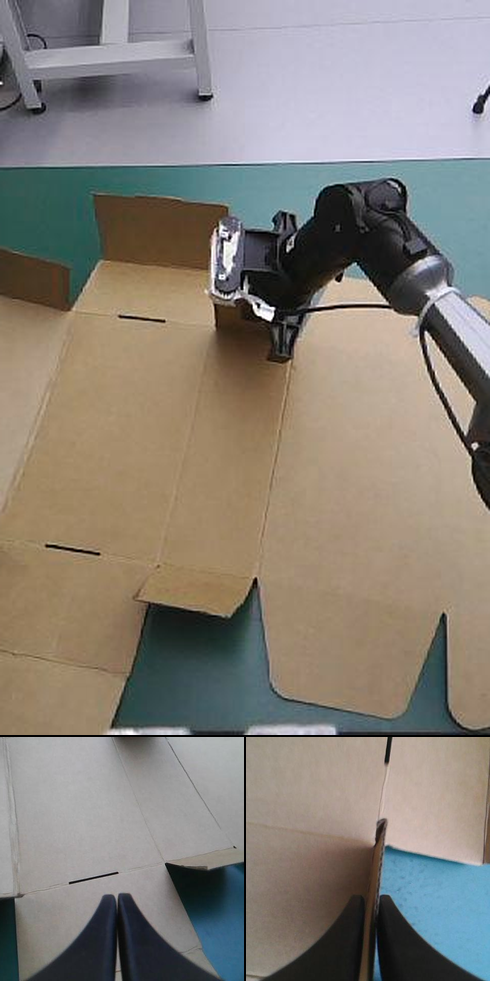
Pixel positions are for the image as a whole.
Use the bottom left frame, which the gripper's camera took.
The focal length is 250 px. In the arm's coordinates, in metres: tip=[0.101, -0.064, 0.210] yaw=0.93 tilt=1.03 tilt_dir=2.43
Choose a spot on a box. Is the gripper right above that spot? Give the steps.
Box: pixel (81, 813)
Where the gripper would land: (103, 978)
Gap right in the image ≈ -0.032 m
Gap up in the image ≈ 0.215 m
Image right, in the arm's axes = (cos(yaw), sin(yaw)) = (cos(0.93), sin(0.93)) = (0.598, 0.802)
Image up, in the arm's axes = (-sin(yaw), cos(yaw)) = (-0.802, 0.598)
Move = gap right × image right + gap up × image up = -0.032 × (0.598, 0.802) + 0.215 × (-0.802, 0.598) = (-0.192, 0.103) m
New position = tip + move = (0.101, -0.064) + (-0.192, 0.103) = (-0.091, 0.039) m
Length of the move = √((-0.192)² + 0.103²) = 0.218 m
Lined up (within 0.02 m)? 0.218 ≥ 0.02, so no
